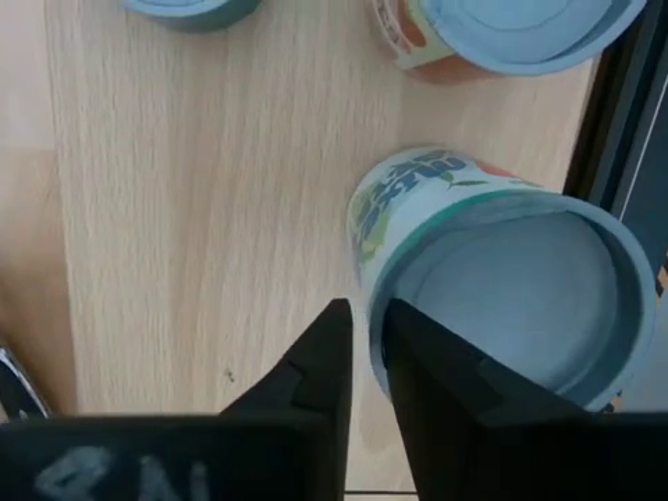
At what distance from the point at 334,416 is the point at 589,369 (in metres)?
0.090

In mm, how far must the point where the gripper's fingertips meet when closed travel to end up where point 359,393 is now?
100

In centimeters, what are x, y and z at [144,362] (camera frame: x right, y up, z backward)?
(-7.9, -4.7, -18.5)

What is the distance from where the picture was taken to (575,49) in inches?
4.58

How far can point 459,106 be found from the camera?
17.1 cm

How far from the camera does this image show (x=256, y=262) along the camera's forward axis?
0.179 meters

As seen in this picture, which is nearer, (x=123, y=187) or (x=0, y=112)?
(x=123, y=187)

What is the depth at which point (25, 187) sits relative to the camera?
203 mm

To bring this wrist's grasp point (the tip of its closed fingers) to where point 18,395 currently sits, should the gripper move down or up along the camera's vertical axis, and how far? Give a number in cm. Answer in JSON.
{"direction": "down", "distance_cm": 5.4}

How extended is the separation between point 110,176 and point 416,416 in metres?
0.140

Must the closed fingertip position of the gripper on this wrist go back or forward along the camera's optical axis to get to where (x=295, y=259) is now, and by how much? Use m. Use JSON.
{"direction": "forward", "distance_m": 0.071}

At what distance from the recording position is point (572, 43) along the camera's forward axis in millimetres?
116

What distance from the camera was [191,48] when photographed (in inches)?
6.13

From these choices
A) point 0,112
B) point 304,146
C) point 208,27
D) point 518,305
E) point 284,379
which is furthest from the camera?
point 0,112

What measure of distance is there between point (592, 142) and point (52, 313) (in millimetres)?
273

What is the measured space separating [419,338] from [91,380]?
6.26 inches

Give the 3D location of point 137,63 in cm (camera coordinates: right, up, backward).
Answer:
(-6.9, 6.6, -15.5)

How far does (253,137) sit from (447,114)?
7.3cm

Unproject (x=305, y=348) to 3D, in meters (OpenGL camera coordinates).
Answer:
(-0.005, -0.017, -0.077)

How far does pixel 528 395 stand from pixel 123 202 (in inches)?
6.03

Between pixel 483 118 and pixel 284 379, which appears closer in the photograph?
pixel 284 379

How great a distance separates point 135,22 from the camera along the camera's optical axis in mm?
152

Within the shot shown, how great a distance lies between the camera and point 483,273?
0.117 metres

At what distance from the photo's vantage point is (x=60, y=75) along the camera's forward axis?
15.4cm

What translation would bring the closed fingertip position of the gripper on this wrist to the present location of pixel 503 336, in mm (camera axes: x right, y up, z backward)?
(38, -4, -12)

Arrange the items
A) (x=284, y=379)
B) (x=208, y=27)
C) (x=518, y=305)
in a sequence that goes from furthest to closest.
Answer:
(x=208, y=27) > (x=518, y=305) > (x=284, y=379)
